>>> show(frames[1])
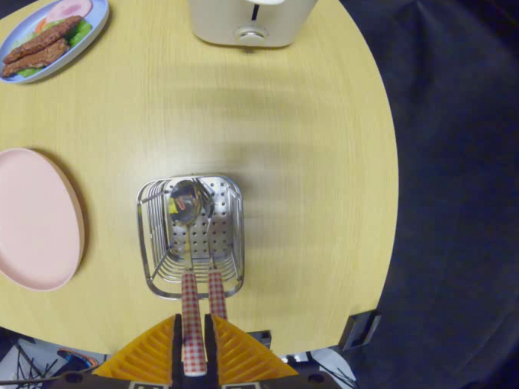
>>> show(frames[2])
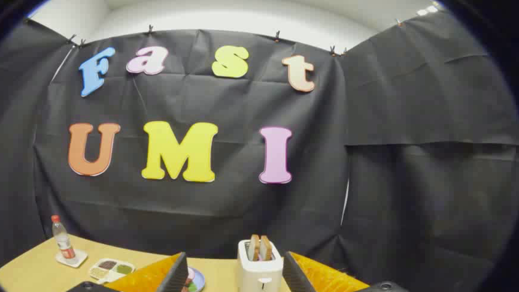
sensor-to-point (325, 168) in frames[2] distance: 36 inches
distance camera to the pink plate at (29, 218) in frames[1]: 8 inches
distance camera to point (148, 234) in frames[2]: 27 inches
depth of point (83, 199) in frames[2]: 24 inches
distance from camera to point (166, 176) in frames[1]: 10 inches
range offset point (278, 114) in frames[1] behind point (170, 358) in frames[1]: 8 inches
